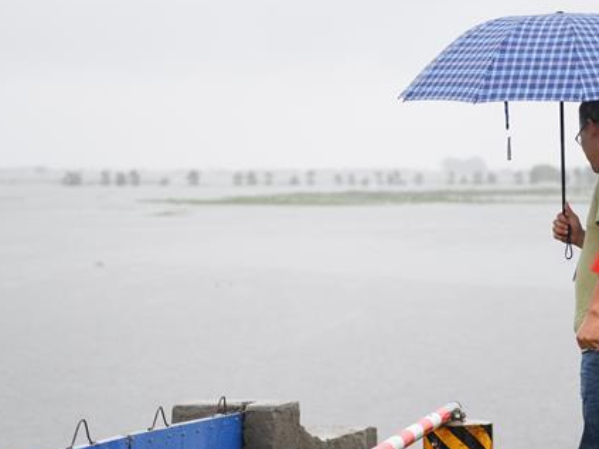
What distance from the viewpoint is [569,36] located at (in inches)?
252

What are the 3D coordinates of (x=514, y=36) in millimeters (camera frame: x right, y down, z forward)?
(939, -822, 6522)

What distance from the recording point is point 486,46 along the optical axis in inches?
259

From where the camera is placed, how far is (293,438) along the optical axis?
8.06m

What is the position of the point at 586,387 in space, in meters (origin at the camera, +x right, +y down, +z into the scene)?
(1.18, 0.67, 6.10)

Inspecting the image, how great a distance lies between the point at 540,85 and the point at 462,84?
40cm

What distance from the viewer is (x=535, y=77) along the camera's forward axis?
627 cm

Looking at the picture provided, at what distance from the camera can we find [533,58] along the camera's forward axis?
6361mm

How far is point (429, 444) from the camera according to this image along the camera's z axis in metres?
8.28

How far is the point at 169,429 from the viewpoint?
22.9 ft

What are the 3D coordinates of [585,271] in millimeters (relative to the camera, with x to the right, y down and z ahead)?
(1174, 191, 6108)

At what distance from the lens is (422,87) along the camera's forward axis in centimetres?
664

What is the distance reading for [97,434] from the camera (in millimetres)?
18585
